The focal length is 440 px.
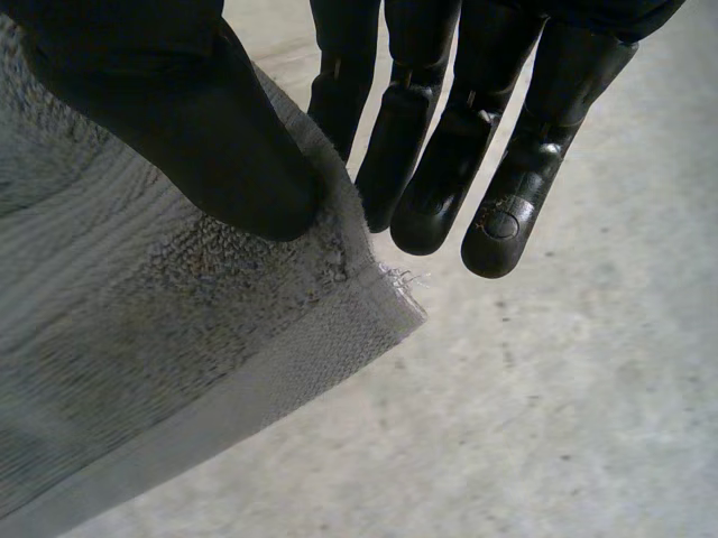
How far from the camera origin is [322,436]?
518 mm

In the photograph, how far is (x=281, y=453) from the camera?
0.510m

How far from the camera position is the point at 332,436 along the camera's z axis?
0.520m

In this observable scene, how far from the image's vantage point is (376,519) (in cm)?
51.3

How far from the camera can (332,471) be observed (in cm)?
51.4

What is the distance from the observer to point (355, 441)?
523 mm
